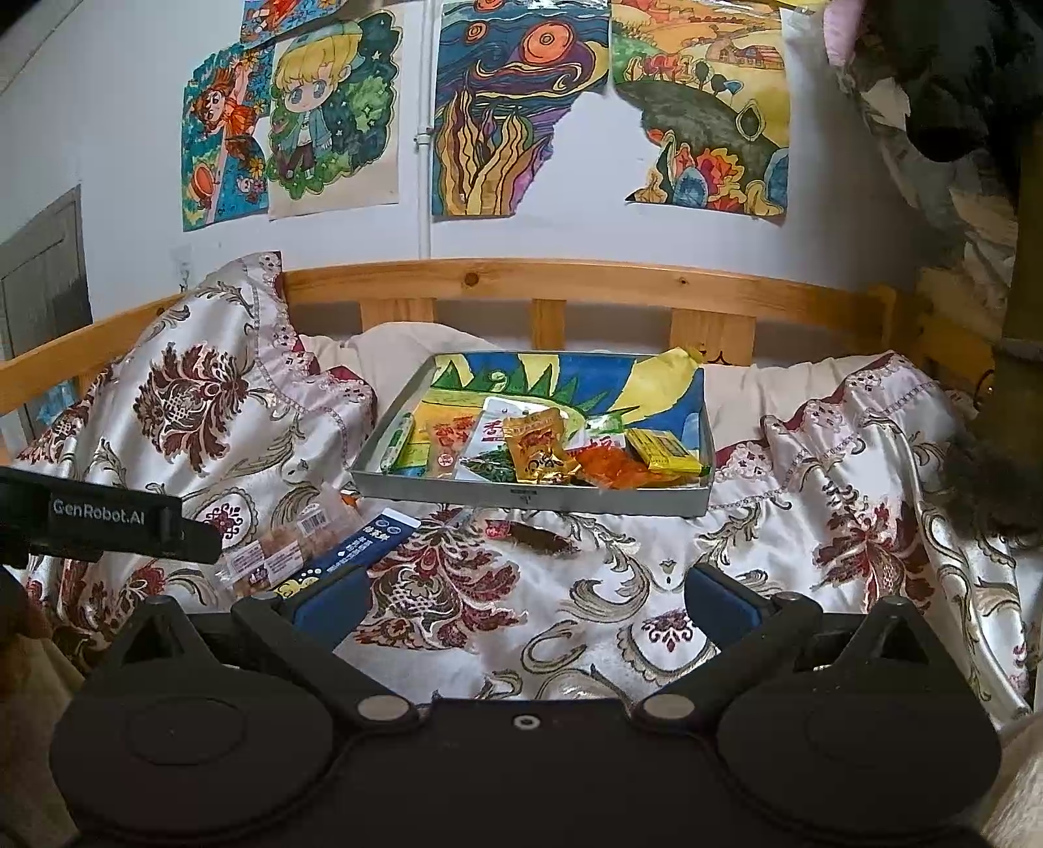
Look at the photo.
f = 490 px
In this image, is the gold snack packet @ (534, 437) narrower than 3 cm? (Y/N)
N
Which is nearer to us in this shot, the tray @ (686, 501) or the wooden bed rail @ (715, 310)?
tray
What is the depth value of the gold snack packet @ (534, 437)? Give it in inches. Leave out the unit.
19.4
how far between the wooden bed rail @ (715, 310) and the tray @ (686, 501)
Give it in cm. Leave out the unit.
31.2
